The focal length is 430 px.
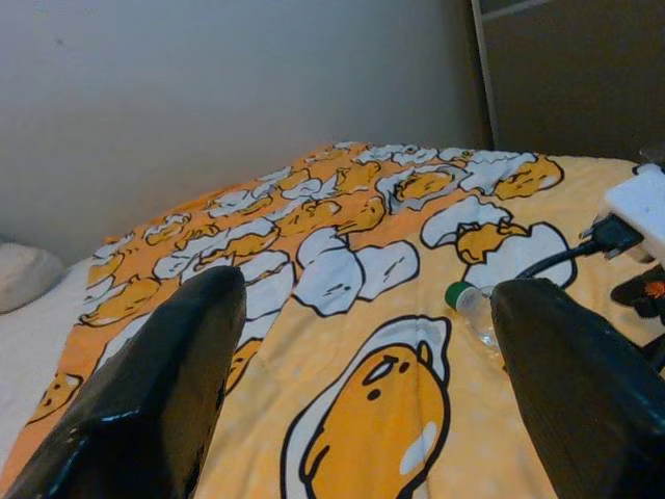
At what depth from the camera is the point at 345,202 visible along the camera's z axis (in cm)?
78.5

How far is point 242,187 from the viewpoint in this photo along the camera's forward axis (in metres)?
1.147

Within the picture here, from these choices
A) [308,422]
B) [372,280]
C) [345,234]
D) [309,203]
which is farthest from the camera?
[309,203]

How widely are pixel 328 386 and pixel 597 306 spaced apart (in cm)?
24.7

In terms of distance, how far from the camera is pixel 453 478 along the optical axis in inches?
10.89

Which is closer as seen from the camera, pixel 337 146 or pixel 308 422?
pixel 308 422

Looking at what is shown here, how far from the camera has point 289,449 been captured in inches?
13.21

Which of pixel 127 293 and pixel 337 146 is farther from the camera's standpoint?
pixel 337 146

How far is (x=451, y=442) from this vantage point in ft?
0.977

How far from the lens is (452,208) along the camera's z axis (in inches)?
23.88

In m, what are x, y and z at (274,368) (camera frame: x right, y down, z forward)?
(-0.062, 0.124, 0.433)

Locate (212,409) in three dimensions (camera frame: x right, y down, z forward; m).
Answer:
(-0.024, 0.031, 0.081)

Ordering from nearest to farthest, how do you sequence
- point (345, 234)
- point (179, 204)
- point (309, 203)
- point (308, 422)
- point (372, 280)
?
1. point (308, 422)
2. point (372, 280)
3. point (345, 234)
4. point (309, 203)
5. point (179, 204)

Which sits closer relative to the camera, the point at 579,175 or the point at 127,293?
the point at 579,175

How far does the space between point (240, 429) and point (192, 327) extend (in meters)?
0.343

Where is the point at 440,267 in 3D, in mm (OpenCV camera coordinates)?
(123, 22, 486)

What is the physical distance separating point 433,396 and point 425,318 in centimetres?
9.6

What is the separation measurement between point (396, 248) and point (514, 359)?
0.469m

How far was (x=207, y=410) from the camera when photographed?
0.076 m

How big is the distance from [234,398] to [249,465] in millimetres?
87

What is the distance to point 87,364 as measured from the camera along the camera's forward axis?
0.592 m

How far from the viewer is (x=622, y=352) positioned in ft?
0.217

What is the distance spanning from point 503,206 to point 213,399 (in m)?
0.551
